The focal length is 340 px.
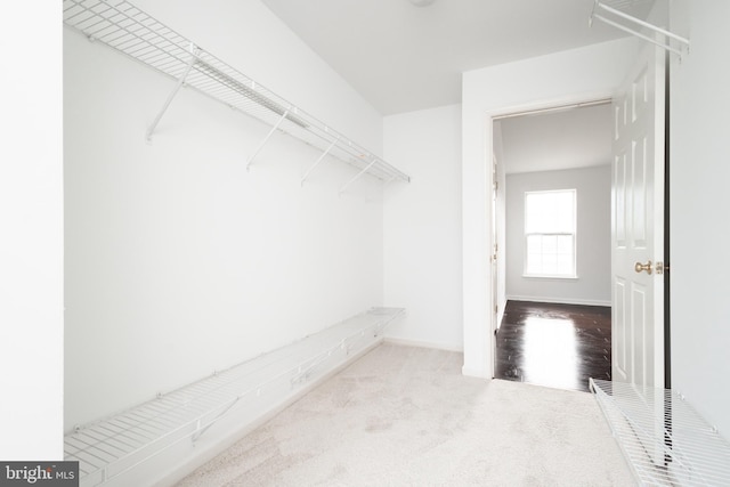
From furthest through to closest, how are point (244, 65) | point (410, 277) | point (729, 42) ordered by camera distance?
point (410, 277) > point (244, 65) > point (729, 42)

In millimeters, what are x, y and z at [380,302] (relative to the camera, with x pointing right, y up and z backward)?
(171, -659, -3791)

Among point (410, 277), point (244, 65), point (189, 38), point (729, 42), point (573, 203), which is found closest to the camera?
point (729, 42)

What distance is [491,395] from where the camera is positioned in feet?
8.18

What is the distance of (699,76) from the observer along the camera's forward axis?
1252 mm

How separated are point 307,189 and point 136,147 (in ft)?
3.99

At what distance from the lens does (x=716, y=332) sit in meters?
1.14

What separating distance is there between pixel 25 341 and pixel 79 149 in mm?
793

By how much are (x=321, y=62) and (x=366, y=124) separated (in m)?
0.88

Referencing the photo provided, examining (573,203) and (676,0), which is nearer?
(676,0)

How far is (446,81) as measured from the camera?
307 centimetres

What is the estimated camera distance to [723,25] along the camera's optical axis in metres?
1.10

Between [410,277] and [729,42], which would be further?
[410,277]

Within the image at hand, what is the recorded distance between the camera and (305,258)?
249 cm

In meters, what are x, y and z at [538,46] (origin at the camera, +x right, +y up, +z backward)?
(1.29, 1.47, -2.54)

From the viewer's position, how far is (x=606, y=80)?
2.50 meters

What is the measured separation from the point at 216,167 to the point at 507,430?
2194 millimetres

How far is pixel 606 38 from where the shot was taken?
243cm

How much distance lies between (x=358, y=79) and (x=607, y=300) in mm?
6108

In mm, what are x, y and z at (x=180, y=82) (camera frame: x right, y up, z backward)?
(-700, 611, -1298)

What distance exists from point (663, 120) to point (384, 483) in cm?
206

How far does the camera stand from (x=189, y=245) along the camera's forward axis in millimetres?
1621

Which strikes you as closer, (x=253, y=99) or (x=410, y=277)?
(x=253, y=99)
